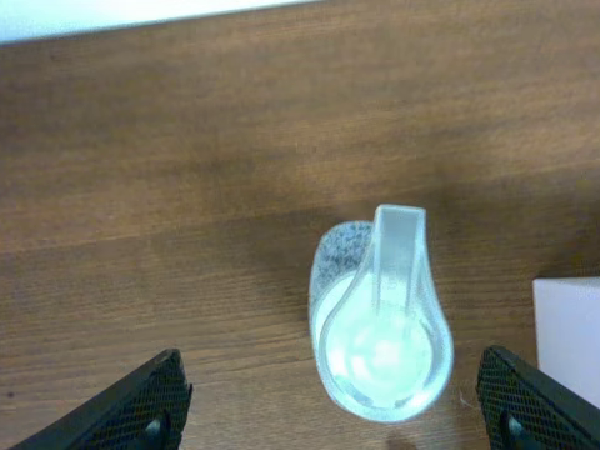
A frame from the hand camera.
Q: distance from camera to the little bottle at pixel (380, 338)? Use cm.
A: 10.3 centimeters.
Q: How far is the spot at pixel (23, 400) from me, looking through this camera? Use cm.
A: 28.2 centimeters.
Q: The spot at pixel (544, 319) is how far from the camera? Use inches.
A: 9.6 inches.
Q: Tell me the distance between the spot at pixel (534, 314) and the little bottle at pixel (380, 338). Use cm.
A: 20.9 centimeters.
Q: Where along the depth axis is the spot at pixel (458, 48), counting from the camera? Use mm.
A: 279 millimeters.
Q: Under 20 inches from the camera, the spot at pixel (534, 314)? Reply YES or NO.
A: YES.
